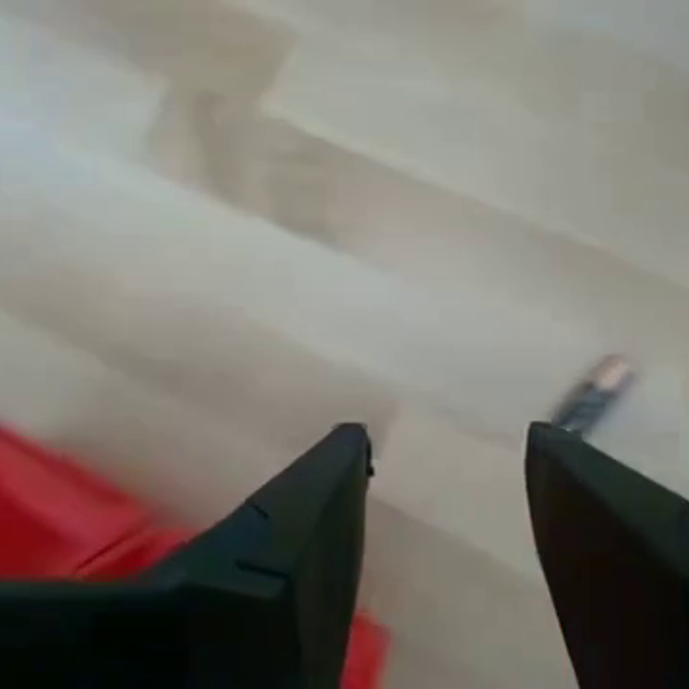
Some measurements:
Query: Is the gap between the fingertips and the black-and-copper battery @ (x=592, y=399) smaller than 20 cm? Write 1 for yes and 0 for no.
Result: 1
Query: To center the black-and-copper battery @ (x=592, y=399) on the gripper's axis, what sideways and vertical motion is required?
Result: right: 7.3 cm, down: 6.0 cm
